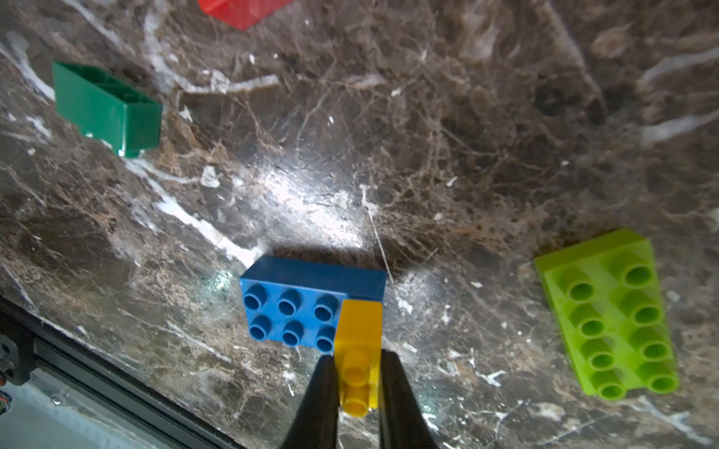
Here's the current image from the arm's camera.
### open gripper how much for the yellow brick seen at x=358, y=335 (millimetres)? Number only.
15

